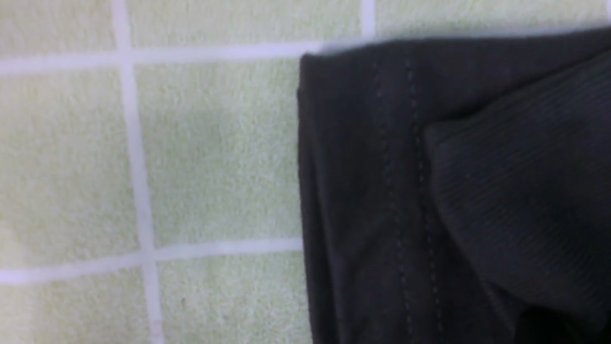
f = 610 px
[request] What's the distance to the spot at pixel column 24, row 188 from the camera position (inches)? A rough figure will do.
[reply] 5 in
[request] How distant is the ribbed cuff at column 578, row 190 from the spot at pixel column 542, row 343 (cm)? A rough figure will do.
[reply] 3 cm
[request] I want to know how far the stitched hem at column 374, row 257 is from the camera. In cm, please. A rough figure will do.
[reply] 12 cm
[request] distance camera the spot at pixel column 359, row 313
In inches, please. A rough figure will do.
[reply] 5 in
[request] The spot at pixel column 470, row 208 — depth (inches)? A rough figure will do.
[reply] 4 in
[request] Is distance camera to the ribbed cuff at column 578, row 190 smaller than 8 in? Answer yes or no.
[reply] Yes
